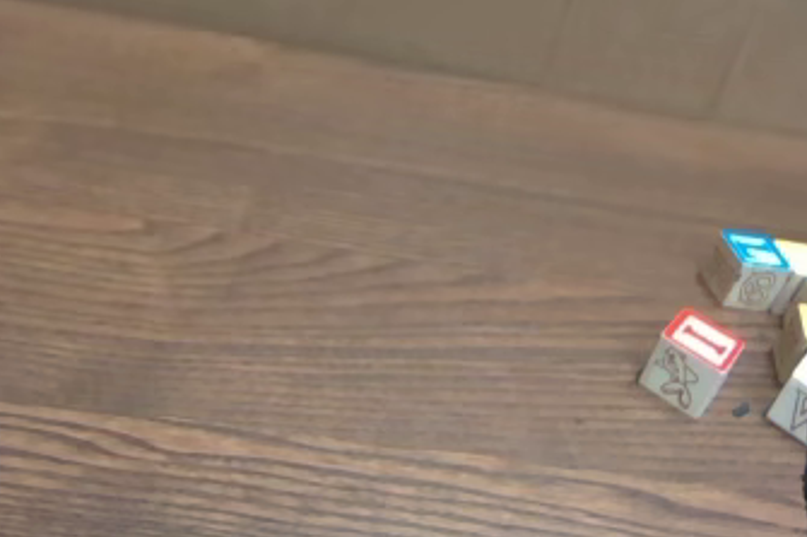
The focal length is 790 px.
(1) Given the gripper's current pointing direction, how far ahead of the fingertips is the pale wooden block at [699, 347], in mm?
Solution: 200
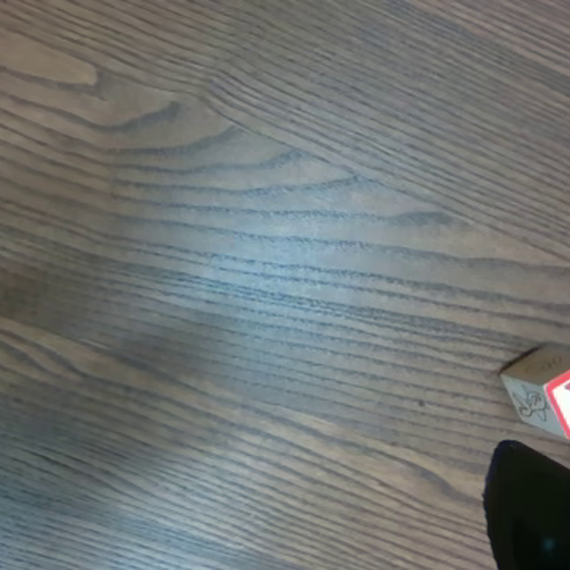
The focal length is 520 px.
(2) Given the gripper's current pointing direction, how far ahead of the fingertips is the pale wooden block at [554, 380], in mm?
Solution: 122
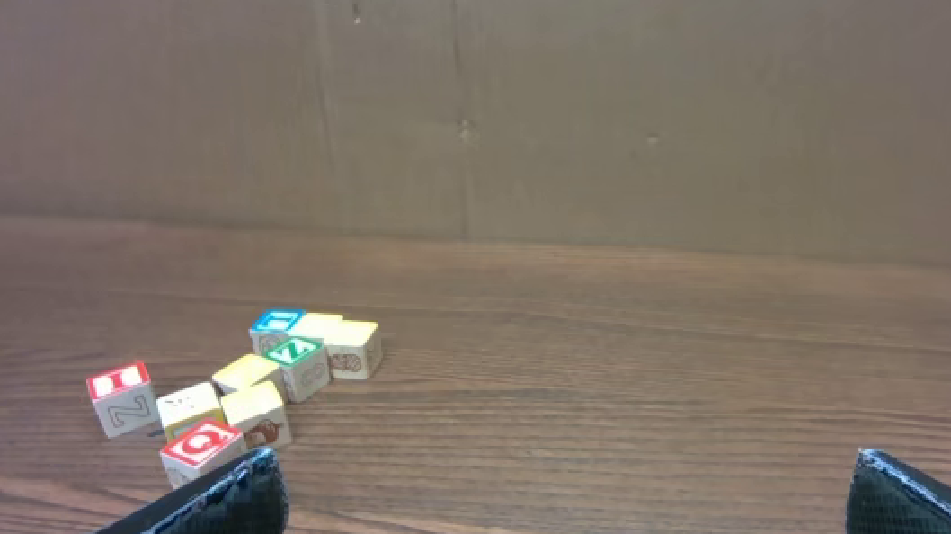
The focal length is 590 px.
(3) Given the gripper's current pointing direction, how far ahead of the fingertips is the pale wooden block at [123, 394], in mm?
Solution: 218
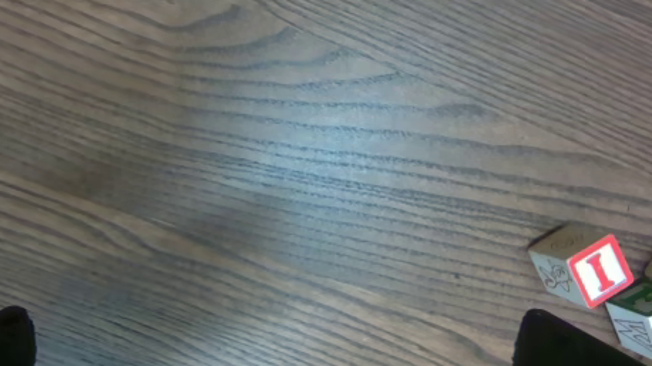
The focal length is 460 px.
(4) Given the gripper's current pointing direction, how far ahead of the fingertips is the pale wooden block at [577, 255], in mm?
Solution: 122
